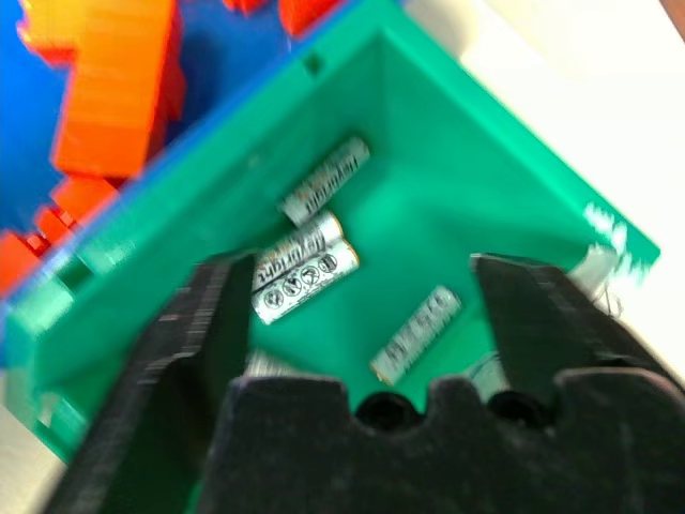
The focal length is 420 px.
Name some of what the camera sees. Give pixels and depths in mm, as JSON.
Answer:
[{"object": "batteries", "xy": [305, 268], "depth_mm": 194}]

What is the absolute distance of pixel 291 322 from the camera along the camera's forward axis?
0.644ft

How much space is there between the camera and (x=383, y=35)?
128mm

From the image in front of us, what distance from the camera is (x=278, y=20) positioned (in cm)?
20.5

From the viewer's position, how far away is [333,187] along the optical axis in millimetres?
199

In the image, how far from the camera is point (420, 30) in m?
0.127

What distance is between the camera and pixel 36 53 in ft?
0.571

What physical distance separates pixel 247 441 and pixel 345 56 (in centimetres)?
11.3

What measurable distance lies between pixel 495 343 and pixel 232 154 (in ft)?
0.287

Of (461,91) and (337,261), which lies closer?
(461,91)

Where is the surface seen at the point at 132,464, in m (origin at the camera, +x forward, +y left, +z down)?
(0.061, 0.030, 0.030)

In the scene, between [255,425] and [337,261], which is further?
[337,261]

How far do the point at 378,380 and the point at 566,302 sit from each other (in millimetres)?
134

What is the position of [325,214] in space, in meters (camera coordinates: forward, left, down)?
(0.198, 0.005, -0.020)

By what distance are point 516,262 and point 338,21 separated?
0.298ft

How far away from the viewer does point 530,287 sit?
81 mm

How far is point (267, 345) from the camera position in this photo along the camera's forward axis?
0.638 feet

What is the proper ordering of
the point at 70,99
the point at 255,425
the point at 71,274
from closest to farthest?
the point at 255,425, the point at 71,274, the point at 70,99
